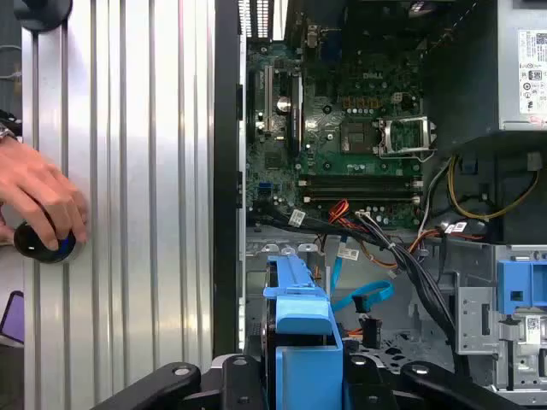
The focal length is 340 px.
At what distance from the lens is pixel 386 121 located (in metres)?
0.442

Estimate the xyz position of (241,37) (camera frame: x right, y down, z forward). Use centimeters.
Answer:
(-2.6, -15.1, 29.7)

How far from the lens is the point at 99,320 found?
1.497 ft

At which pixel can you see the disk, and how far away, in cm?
(297, 301), 12.2 cm

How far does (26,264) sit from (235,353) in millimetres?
350

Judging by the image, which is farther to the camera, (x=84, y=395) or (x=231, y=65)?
(x=84, y=395)

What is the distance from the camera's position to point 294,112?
0.377 meters

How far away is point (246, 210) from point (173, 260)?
0.126 metres

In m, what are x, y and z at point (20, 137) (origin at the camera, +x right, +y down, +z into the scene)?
(-0.351, -0.099, 0.468)

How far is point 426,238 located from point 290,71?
0.911 feet

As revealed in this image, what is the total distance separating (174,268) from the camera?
18.10 inches

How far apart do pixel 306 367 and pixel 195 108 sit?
42.2 cm

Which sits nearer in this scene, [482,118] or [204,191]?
[482,118]

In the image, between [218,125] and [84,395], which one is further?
[84,395]

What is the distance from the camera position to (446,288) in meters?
0.447

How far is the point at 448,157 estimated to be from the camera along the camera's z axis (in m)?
0.455

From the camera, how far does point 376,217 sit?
0.441 metres

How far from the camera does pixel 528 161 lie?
395mm
